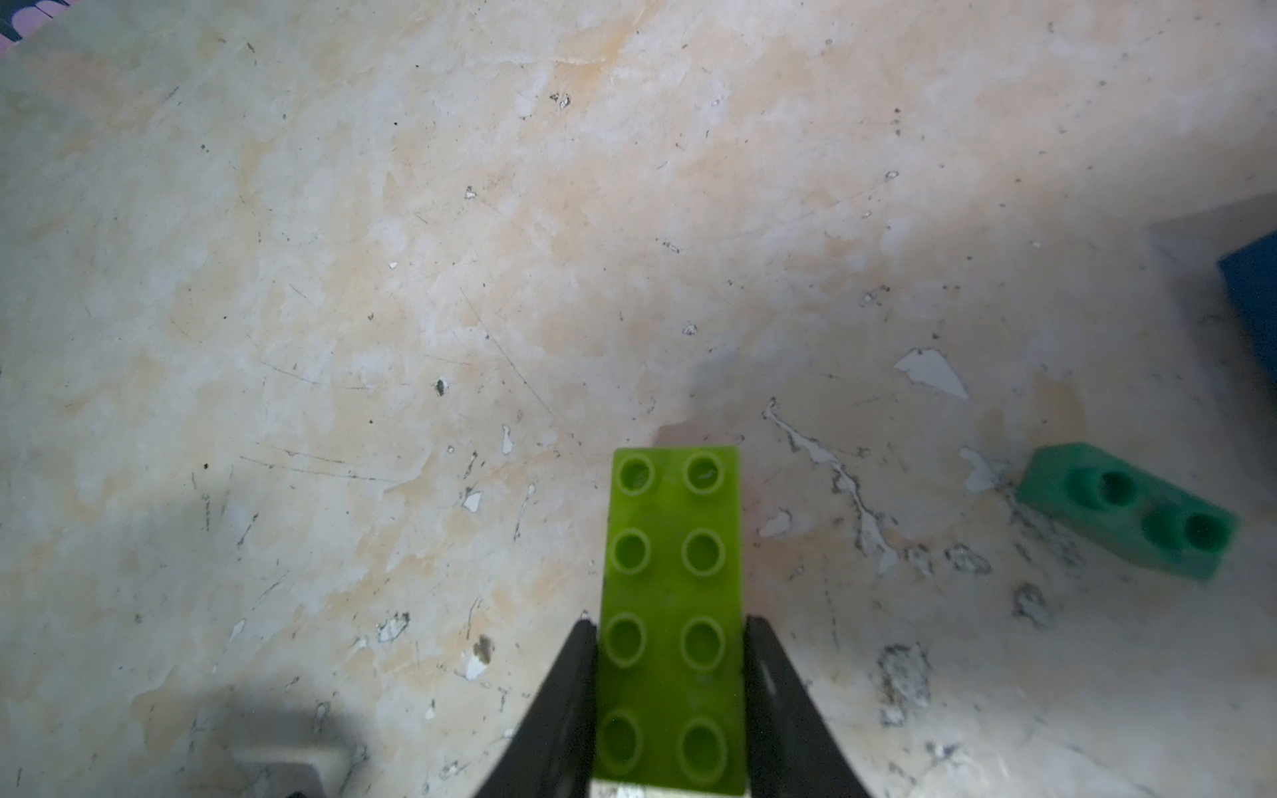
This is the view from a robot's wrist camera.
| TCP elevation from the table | 4.6cm |
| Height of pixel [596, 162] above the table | 0.0cm |
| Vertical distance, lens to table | 14.6cm |
